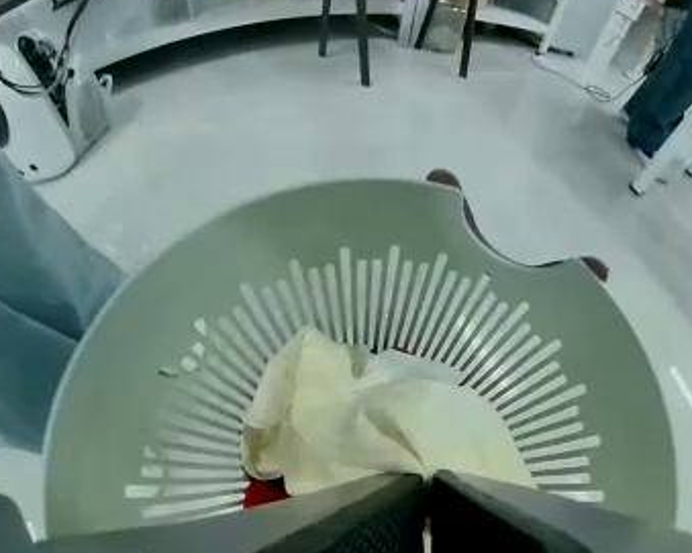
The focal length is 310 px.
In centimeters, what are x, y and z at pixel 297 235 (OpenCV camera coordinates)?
(-3.6, -3.0, 23.4)

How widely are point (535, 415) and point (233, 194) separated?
67.4 cm

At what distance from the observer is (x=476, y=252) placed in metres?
0.23

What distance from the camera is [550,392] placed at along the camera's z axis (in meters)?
0.20

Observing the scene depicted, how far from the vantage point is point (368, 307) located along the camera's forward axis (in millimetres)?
300

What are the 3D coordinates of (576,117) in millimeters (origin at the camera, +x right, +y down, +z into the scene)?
(879, -695, 972)

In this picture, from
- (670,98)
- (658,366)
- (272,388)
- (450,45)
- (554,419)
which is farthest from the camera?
(450,45)

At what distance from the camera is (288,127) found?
81.8 cm

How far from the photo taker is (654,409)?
111 mm

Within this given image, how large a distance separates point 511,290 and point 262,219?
0.20 metres

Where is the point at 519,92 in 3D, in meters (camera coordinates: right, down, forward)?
(0.646, -0.775, 1.040)

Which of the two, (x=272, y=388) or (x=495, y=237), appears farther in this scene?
(x=495, y=237)

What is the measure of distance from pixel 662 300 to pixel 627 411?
649 mm

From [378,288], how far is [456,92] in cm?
101.9

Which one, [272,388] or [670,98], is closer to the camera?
[272,388]

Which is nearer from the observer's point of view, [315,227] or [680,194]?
[315,227]

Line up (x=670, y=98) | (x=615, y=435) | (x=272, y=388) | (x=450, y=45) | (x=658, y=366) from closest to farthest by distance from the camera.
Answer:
(x=615, y=435) < (x=272, y=388) < (x=658, y=366) < (x=670, y=98) < (x=450, y=45)

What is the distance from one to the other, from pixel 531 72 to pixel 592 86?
46.9cm

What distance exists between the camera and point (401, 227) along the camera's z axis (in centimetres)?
23.5

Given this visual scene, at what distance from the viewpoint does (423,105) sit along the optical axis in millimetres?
903

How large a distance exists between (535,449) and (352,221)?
234 mm

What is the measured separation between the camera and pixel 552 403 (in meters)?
0.20

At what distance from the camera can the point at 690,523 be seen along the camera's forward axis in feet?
0.68
